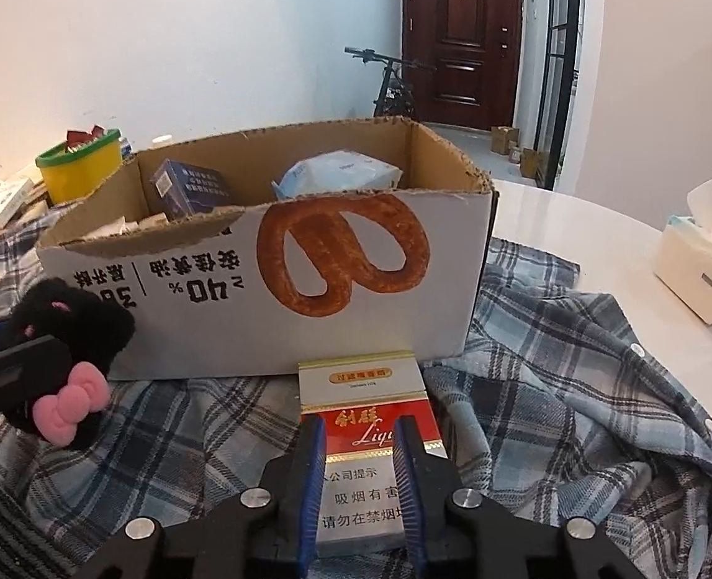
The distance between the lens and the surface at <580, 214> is 38.4 cm.
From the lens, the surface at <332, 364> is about 17.4 cm away.
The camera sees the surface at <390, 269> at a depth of 15.4 cm.
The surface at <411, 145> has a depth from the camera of 24.8 cm.
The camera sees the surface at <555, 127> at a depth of 205.9 cm.
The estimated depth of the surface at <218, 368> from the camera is 18.2 cm.
